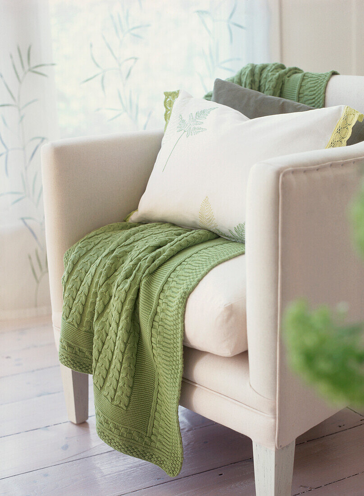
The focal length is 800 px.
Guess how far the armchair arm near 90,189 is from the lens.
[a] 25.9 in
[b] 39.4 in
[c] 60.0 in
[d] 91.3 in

d

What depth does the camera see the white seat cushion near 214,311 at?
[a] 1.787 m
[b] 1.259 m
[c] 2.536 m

a

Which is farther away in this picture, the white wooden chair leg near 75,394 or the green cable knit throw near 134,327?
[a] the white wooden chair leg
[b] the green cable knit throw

a

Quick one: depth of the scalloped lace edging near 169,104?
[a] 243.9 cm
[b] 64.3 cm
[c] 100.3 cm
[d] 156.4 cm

a

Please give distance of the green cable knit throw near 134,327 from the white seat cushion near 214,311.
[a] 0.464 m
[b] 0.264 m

b

